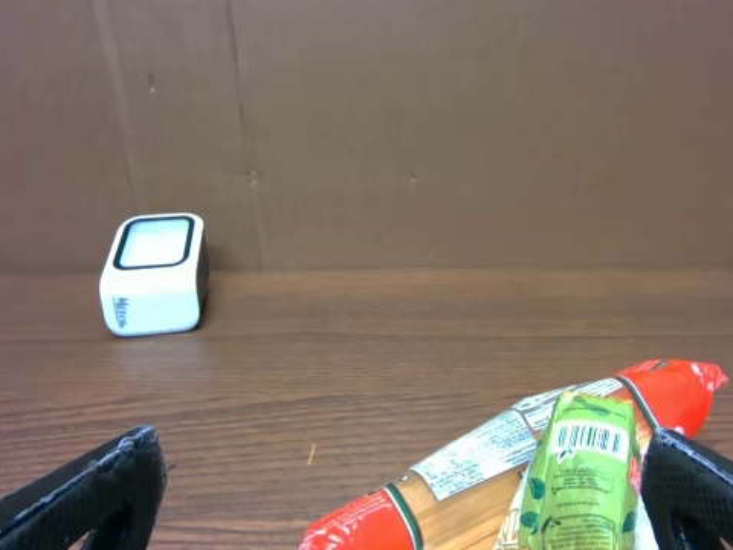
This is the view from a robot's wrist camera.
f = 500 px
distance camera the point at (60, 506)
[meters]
The point at (60, 506) sits about 0.071 m away.
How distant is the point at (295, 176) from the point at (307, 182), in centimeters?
I get 1.6 cm.
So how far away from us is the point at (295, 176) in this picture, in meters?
The depth is 0.608 m.
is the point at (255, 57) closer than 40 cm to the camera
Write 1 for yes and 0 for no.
0
